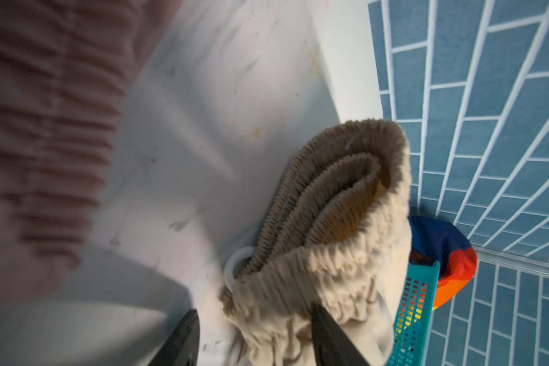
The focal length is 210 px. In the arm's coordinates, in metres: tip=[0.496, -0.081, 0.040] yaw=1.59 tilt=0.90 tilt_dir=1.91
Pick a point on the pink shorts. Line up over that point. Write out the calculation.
Pink shorts: pixel (41, 117)
Where the gripper would land: (253, 315)
Gap right in the picture ≈ -0.053 m
Gap up in the picture ≈ 0.076 m
Picture right, in the arm's axes = (cos(yaw), sin(yaw)) = (cos(1.59), sin(1.59)) = (-0.019, 1.000)
Picture up, in the arm's axes = (-sin(yaw), cos(yaw)) = (-1.000, -0.019)
Move = gap right × picture right + gap up × picture up = -0.053 × (-0.019, 1.000) + 0.076 × (-1.000, -0.019) = (-0.075, -0.054) m
Target = tip + move = (0.496, -0.081) + (-0.075, -0.054) = (0.421, -0.135) m
Length of the move = √((-0.075)² + (-0.054)²) = 0.092 m
Lined up before moving (within 0.02 m)? 0.092 ≥ 0.02, so no
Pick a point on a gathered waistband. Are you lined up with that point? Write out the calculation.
Gathered waistband: pixel (347, 190)
Where the gripper would land: (253, 315)
Gap right in the picture ≈ 0.049 m
Gap up in the picture ≈ 0.048 m
Picture right, in the arm's axes = (cos(yaw), sin(yaw)) = (cos(1.59), sin(1.59)) = (-0.019, 1.000)
Picture up, in the arm's axes = (-sin(yaw), cos(yaw)) = (-1.000, -0.019)
Move = gap right × picture right + gap up × picture up = 0.049 × (-0.019, 1.000) + 0.048 × (-1.000, -0.019) = (-0.049, 0.048) m
Target = tip + move = (0.496, -0.081) + (-0.049, 0.048) = (0.447, -0.033) m
Length of the move = √((-0.049)² + 0.048²) = 0.069 m
Lined up (within 0.02 m)? 0.069 ≥ 0.02, so no
